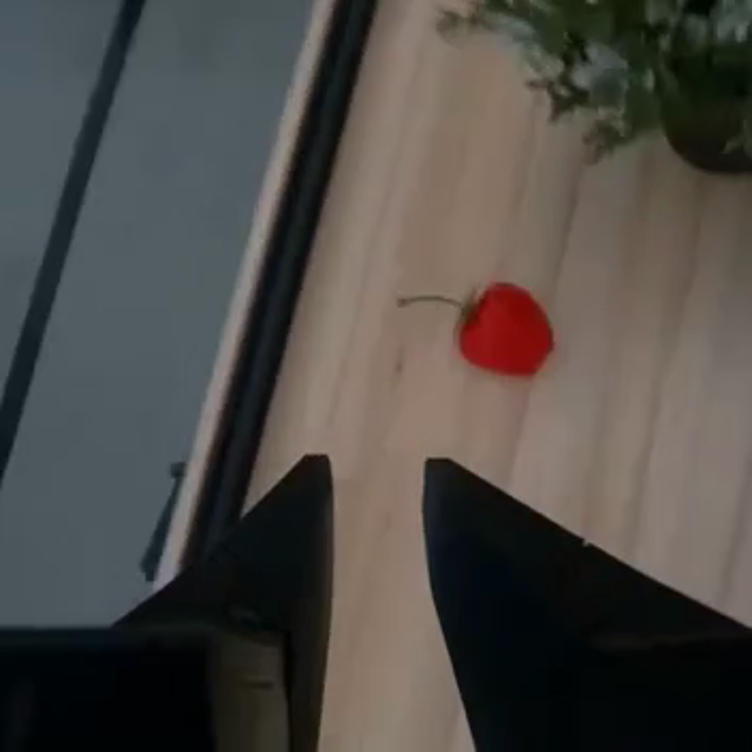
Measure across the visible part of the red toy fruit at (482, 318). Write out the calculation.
True size ≈ 3.6 cm
Endpoints: (460, 346), (511, 285)
Size in pixels = sqrt((511 - 460)^2 + (346 - 285)^2) = 80 px
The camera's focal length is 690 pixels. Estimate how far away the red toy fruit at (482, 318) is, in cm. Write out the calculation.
Distance from the camera = focal length * true size / size in pixels = 690 * 3.6 / 80 = 31.1 cm
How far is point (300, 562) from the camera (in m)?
0.070
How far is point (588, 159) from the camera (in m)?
0.341
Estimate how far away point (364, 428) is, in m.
0.361
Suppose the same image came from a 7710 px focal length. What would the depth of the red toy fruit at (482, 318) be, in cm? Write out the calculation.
Distance from the camera = focal length * true size / size in pixels = 7710 * 3.6 / 80 = 346.9 cm
